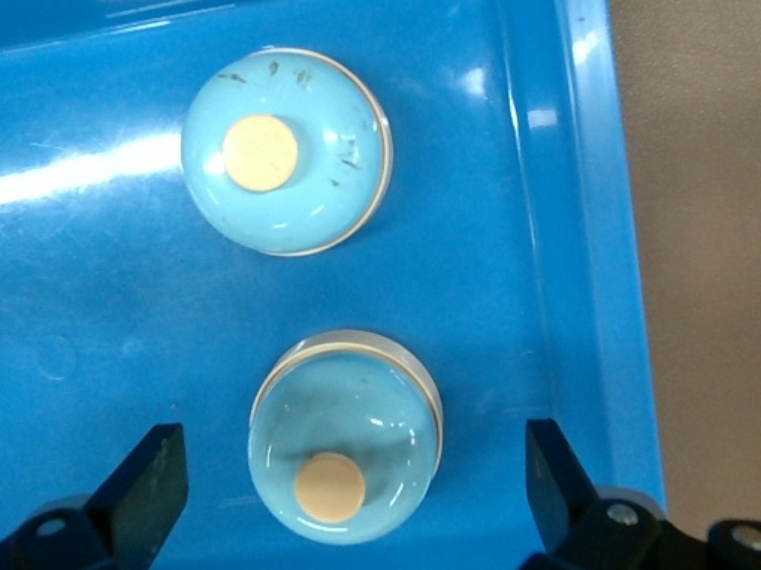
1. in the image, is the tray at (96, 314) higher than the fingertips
yes
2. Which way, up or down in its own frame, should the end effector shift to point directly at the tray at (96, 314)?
up
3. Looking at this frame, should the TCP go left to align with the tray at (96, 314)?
yes
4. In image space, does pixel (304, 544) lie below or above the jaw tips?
below
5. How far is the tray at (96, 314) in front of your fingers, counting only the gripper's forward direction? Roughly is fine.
about 0.04 metres
